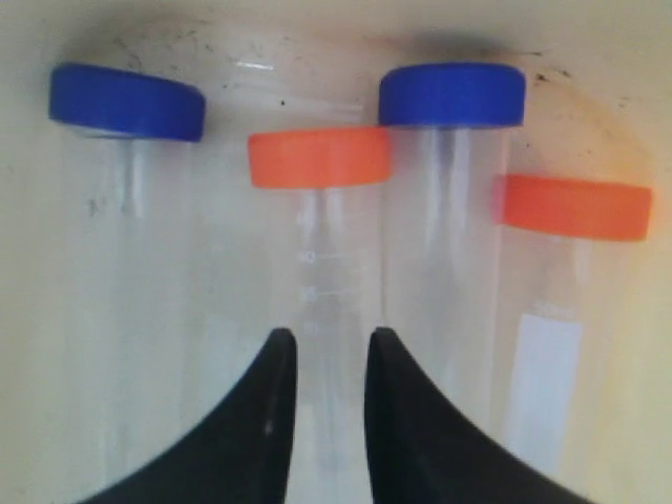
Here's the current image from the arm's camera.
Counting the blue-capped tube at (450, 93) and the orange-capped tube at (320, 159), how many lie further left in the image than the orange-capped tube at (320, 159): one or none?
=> none
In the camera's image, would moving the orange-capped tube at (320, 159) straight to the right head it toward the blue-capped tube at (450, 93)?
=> yes
